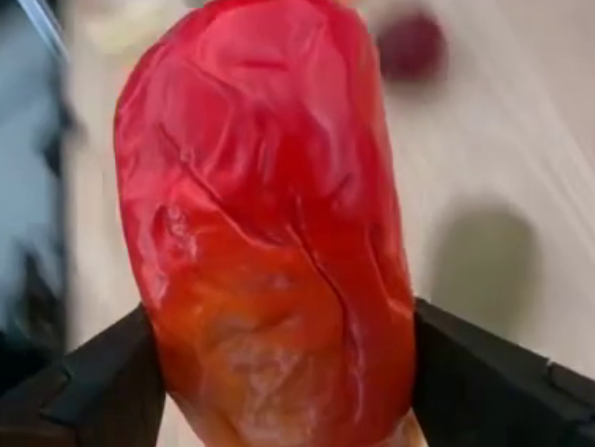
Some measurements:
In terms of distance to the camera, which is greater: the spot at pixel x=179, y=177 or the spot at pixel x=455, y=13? spot at pixel x=455, y=13
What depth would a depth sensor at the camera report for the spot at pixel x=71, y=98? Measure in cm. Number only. 50.4
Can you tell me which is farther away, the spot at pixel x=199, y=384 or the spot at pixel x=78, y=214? spot at pixel x=78, y=214
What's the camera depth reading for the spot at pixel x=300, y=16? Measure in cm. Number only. 8.2
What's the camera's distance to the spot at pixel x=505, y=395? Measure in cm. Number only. 7.2
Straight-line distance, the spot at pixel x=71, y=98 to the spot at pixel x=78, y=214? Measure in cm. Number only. 14.1
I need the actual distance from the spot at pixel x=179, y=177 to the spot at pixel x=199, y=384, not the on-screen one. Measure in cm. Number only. 3.7
